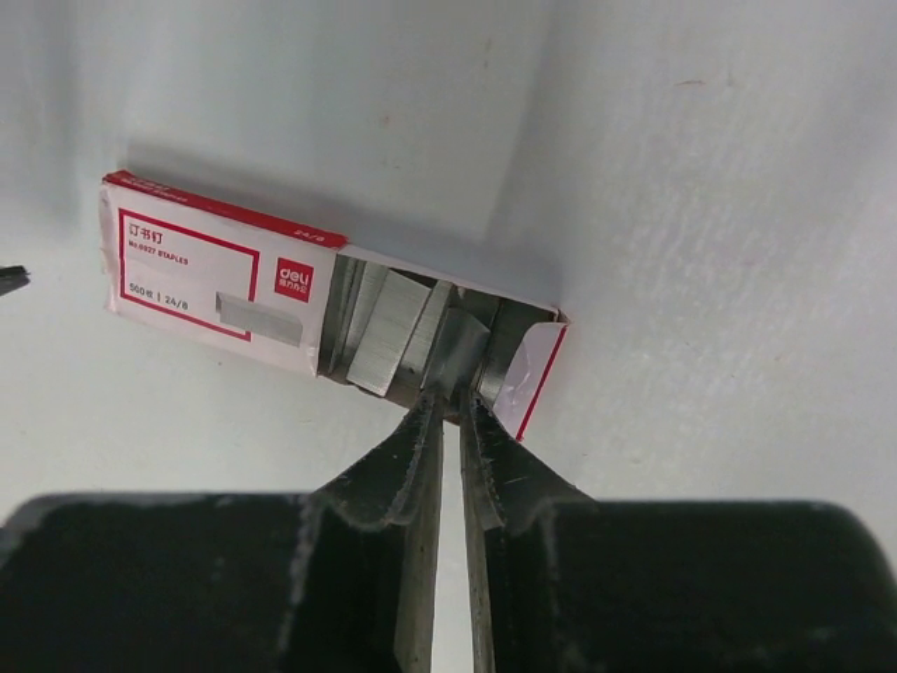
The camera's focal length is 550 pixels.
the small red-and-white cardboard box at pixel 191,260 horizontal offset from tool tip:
0.071 meters left
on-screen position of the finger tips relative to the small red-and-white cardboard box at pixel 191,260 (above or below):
below
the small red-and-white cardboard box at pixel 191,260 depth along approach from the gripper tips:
0.031 meters
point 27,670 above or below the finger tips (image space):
below
